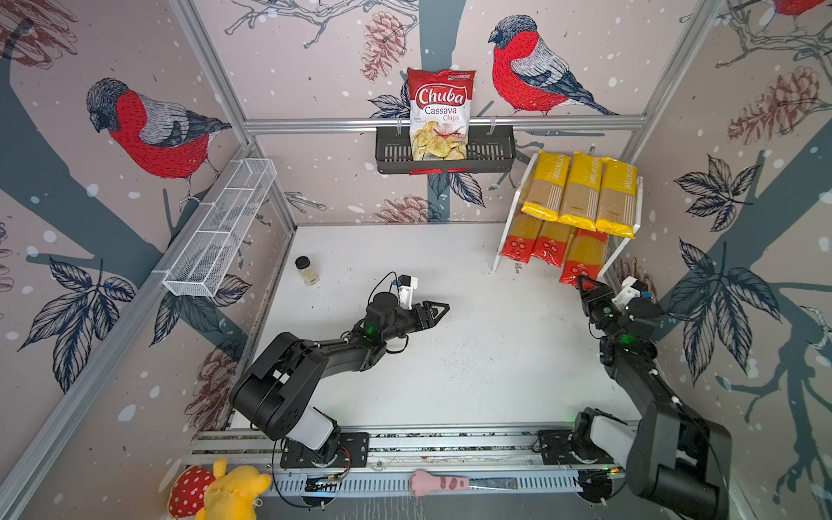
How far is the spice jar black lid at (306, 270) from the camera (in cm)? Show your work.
Endpoints: (298, 256), (315, 285)
True size ~ 11.1 cm
Size in the image = sqrt((315 - 298)**2 + (285 - 256)**2) = 34 px
Focal length ~ 320 px
Depth = focal length * true size / size in the image = 320 * 11.1 / 34 = 104.5 cm
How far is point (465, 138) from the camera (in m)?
0.89
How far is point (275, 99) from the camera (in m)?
0.91
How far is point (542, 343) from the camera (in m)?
0.92
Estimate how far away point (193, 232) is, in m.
0.72
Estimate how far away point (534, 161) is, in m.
0.90
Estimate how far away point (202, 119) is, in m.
0.81
